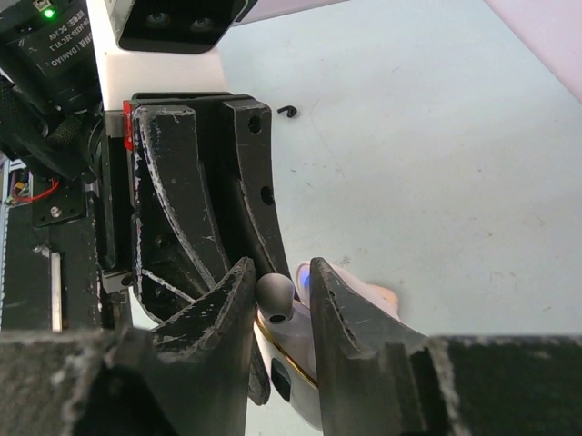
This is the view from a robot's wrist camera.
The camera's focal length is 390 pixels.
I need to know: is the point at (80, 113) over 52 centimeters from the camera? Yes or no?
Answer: No
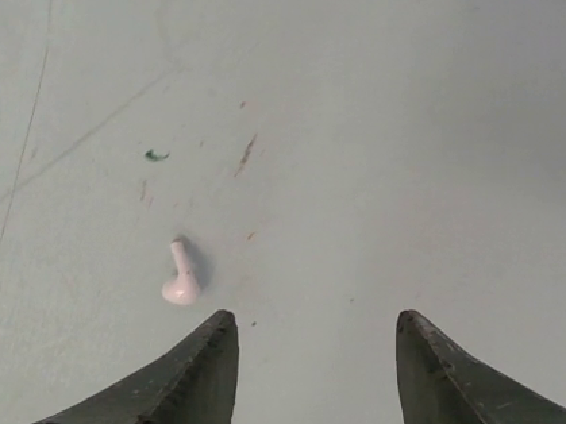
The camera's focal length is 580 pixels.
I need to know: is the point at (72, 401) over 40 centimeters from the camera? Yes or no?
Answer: No
